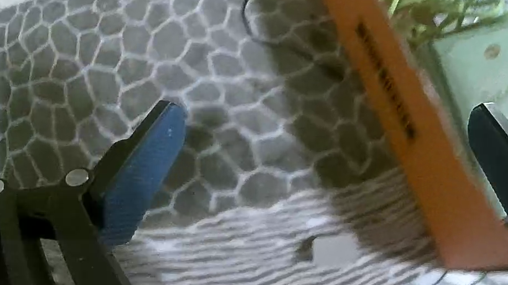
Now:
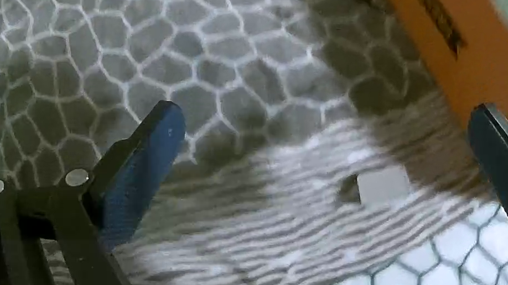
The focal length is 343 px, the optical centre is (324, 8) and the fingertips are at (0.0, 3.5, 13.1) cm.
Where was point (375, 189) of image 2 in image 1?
[328, 252]
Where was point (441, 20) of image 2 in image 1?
[401, 110]
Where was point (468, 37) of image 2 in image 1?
[421, 132]
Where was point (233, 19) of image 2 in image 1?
[214, 89]
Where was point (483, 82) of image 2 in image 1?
[433, 171]
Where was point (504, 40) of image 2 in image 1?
[447, 147]
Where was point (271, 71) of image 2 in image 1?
[246, 141]
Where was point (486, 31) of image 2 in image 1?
[434, 132]
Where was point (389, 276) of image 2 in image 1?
out of view
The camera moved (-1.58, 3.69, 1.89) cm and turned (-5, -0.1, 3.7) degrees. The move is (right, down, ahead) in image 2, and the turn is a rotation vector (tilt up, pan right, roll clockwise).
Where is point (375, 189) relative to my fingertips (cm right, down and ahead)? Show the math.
In image 1: (328, 252)
Lens distortion: significant, but it mostly cancels in the depth
Without the rotation = (328, 252) rotated by (5, 0.1, -3.7) degrees = (342, 209)
Shift in x = 342 − 375 = -33 px
Pixels from centre = 342 − 324 = 18 px
Depth = (focal length × move right − pixels from centre × move ahead) / shift = (343 × (-1.58) − 18 × 1.89) / (-33) = (-541.94 − 34.02) / (-33) = -575.96 / (-33) = 17.5 cm
Right of the camera ≈ 2.9 cm
Down from the camera ≈ 10.4 cm
Offset = (right, down, depth) − fingertips = (2.9, 10.4, 17.5) − (0.0, 3.5, 13.1) = (2.9, 6.9, 4.4) cm
Would closing now pinch that exact spot? no
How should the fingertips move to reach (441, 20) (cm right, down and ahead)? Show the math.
In image 1: (401, 110)
Lens distortion: too large to triangulate
Estimated depth ≈ 18.9 cm
Right of the camera ≈ 6.7 cm
Down from the camera ≈ 0.7 cm
Offset = (right, down, depth) − fingertips = (6.7, 0.7, 18.9) − (0.0, 3.5, 13.1) = (6.7, -2.8, 5.8) cm
Would closing now pinch that exact spot? no
